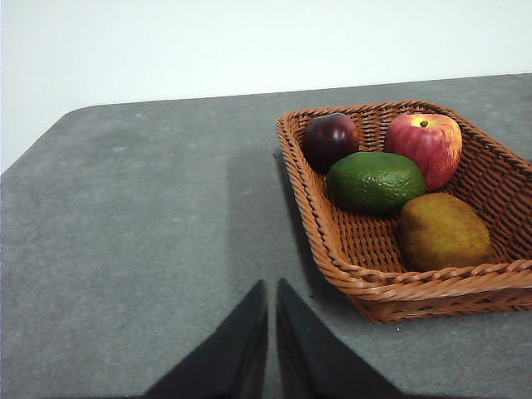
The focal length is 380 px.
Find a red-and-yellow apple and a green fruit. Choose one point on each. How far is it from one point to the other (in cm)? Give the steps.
Red-and-yellow apple: pixel (426, 137), depth ~ 34.0 cm
Green fruit: pixel (370, 182), depth ~ 31.7 cm
Gap across the image ~ 6.9 cm
Depth gap = 34.0 - 31.7 = 2.3 cm
Straight-line distance = sqrt(gap across the image**2 + depth gap**2) = sqrt(6.9**2 + 2.3**2) = 7.3 cm
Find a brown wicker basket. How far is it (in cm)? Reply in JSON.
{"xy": [353, 245], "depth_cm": 30.9}
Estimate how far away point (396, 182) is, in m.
0.313
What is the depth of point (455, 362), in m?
0.231
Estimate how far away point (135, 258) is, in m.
0.323
